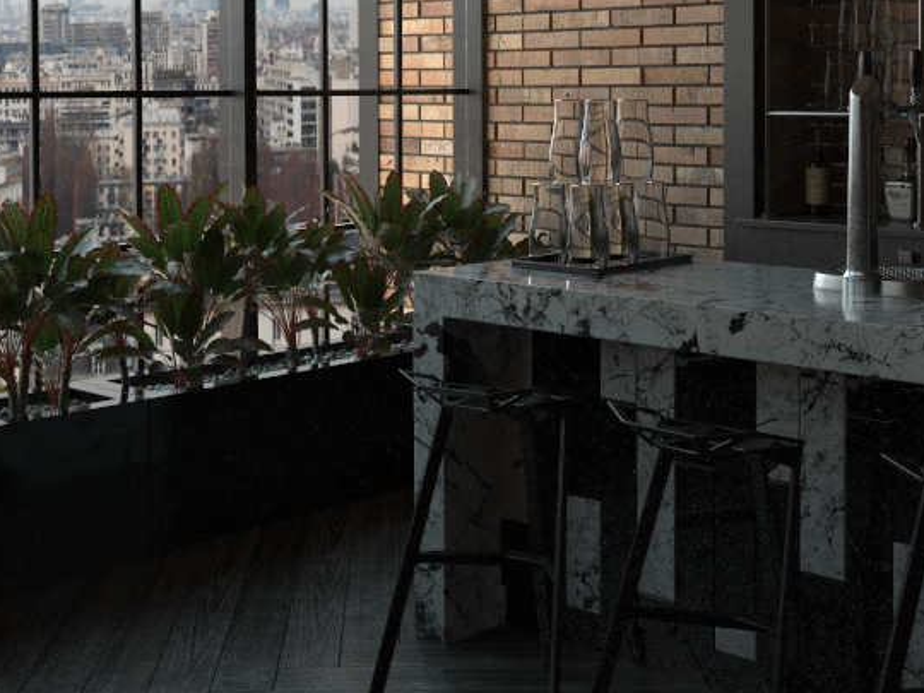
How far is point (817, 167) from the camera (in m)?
5.276
